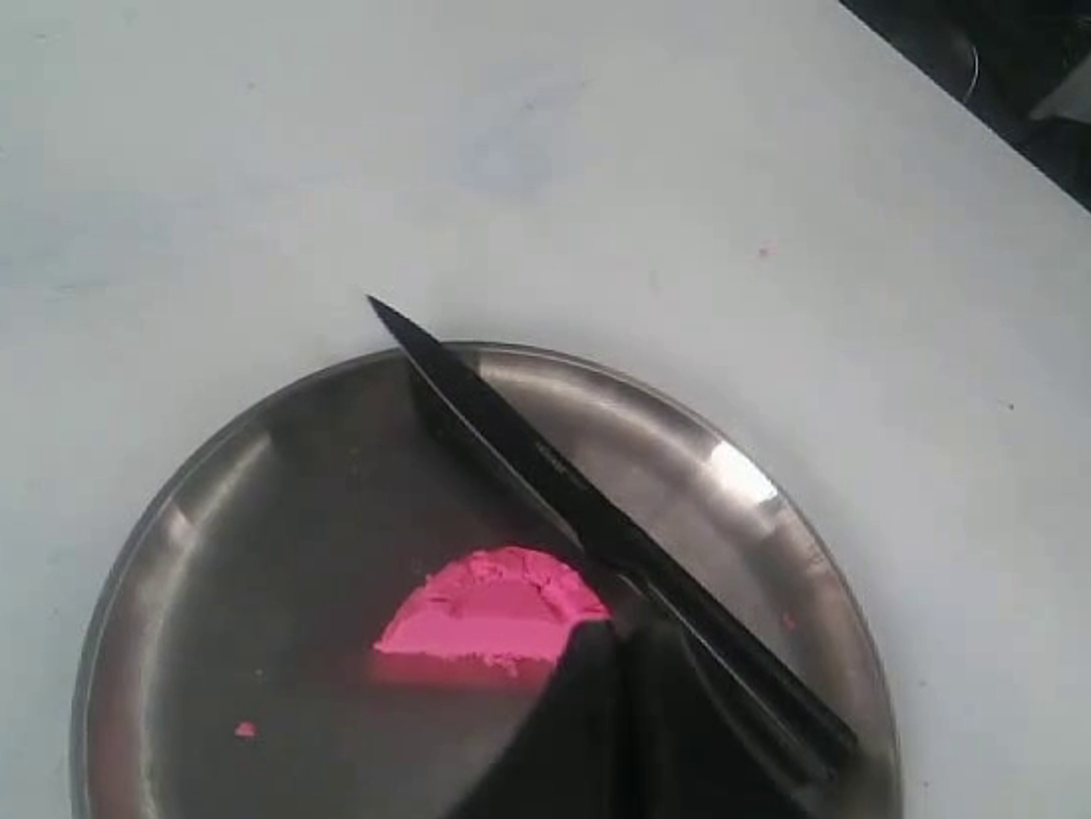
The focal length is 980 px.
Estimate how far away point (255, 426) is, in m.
0.322
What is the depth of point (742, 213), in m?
0.487
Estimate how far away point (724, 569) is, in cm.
36.9
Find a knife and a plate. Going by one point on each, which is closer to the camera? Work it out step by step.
Knife: pixel (817, 736), depth ~ 33.7 cm
Plate: pixel (251, 774), depth ~ 27.6 cm
Depths: 27.6 < 33.7
Answer: plate
